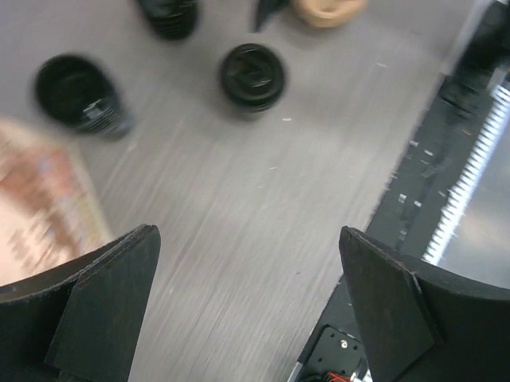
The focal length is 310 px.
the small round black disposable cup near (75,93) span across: 8.0 centimeters
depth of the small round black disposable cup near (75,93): 41.0 centimeters
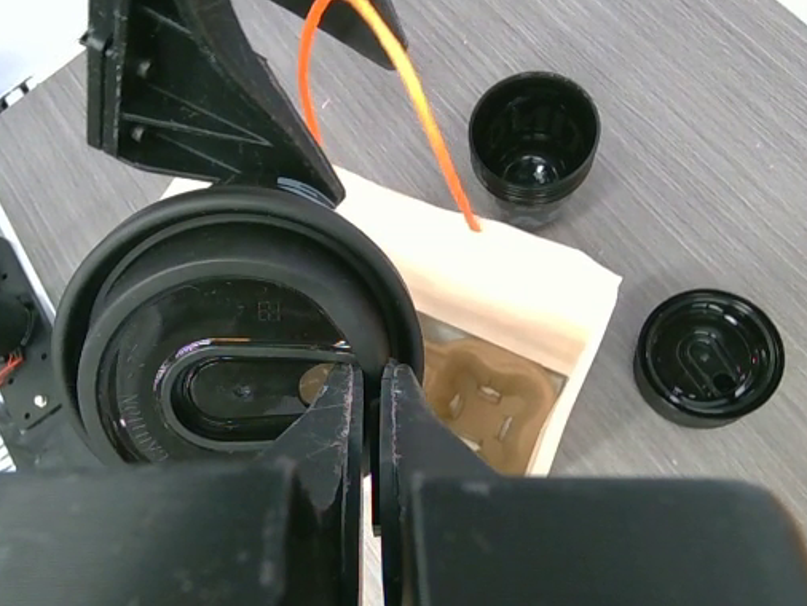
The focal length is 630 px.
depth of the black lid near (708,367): 42.9 centimeters
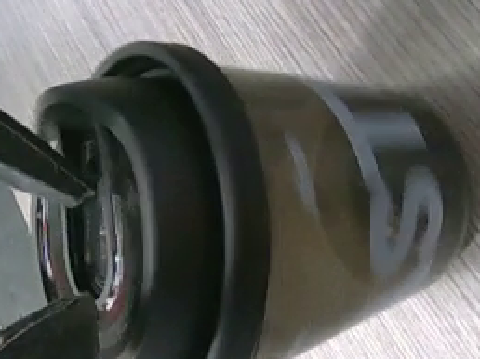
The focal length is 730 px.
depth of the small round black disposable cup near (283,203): 15.4 centimeters
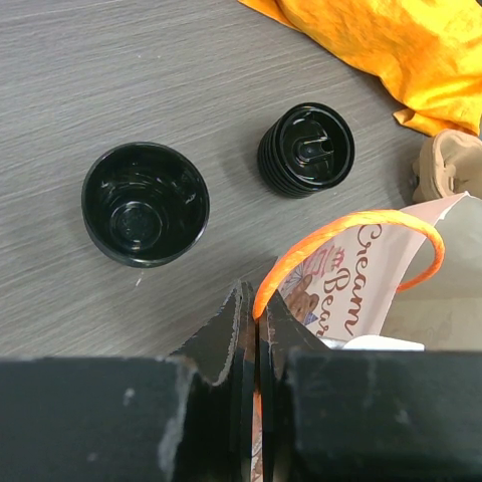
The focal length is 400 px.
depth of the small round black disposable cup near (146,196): 34.9 centimeters
